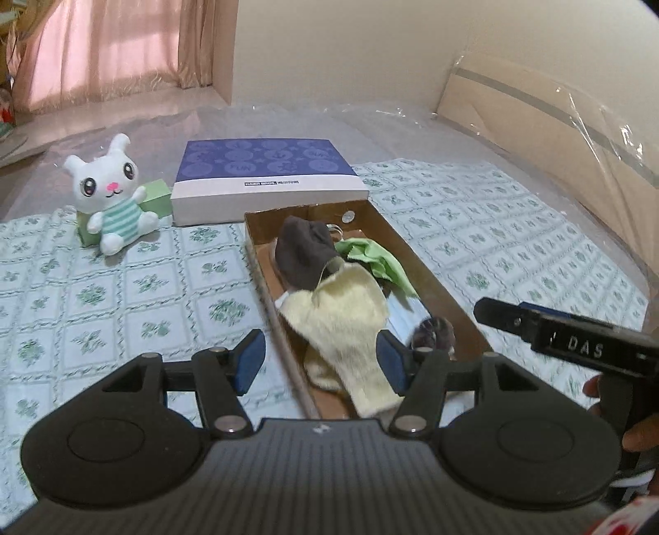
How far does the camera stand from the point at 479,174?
91.3 centimetres

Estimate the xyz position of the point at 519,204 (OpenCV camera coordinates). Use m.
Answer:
(0.613, -0.176, 0.800)

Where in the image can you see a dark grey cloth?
[307, 255]

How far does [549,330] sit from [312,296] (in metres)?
0.24

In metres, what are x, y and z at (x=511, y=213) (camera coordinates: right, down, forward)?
(0.530, -0.134, 0.731)

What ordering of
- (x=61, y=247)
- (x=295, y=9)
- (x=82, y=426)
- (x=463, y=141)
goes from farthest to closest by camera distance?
(x=463, y=141), (x=295, y=9), (x=61, y=247), (x=82, y=426)

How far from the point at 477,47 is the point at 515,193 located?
3.709 feet

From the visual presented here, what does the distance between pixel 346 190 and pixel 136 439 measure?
529mm

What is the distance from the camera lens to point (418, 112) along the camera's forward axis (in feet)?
4.63

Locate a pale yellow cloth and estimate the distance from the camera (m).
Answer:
[346,325], 0.296 m

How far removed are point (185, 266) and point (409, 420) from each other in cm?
43.4

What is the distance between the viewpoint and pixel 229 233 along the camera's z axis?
502mm

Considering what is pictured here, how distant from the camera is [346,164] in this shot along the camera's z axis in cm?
63.2

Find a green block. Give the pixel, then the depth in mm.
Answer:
(157, 200), 488 mm

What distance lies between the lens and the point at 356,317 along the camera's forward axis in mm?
303

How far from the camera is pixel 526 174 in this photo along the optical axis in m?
1.10

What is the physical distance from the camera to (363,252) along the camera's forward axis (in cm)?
47.6

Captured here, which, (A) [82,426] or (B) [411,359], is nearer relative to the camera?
(A) [82,426]

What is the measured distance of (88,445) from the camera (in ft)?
0.14

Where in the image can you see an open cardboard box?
(437, 288)

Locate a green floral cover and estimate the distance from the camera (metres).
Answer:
[124,288], 0.377 metres

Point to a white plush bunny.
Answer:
(111,194)
